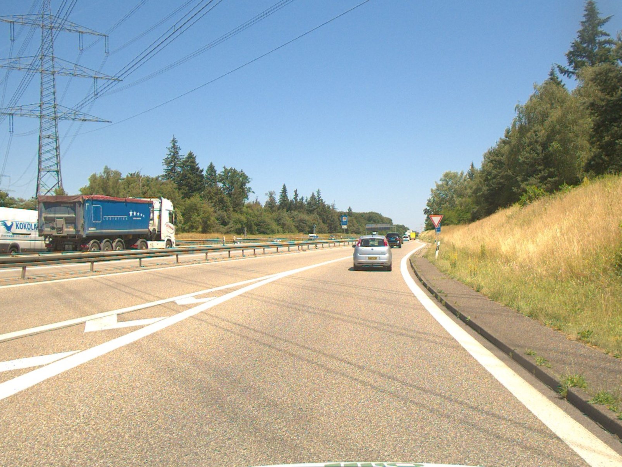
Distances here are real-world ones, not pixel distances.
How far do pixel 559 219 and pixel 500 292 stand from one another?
1076 cm

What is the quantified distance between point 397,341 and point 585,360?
2.73 meters

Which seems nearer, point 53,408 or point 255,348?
point 53,408

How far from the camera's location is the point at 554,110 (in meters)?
66.7

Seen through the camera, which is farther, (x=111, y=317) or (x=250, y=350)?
(x=111, y=317)

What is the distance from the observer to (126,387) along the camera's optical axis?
20.4 feet

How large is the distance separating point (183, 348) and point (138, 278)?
13.5 metres

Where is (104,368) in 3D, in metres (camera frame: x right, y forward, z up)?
(-2.24, 6.96, -1.40)

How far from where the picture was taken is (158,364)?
7.35 meters

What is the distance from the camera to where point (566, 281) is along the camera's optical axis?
14.4 meters

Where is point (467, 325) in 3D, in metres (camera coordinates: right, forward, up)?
(2.74, 10.89, -1.54)

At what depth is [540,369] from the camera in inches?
275

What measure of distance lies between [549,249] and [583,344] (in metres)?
9.54

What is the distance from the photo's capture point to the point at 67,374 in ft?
22.0

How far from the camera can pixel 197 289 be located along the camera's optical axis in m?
17.2

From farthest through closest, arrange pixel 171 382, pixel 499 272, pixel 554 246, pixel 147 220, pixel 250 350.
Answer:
pixel 147 220 > pixel 499 272 > pixel 554 246 > pixel 250 350 > pixel 171 382

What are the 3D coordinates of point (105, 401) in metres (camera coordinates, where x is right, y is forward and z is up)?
(-1.80, 5.62, -1.41)

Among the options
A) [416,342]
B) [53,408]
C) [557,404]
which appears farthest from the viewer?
[416,342]

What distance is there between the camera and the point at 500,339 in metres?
8.90

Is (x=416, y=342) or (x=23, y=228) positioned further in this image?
(x=23, y=228)

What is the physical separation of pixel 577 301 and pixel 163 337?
7758 mm

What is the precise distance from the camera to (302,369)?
23.3ft

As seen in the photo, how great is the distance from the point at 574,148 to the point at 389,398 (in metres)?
60.9
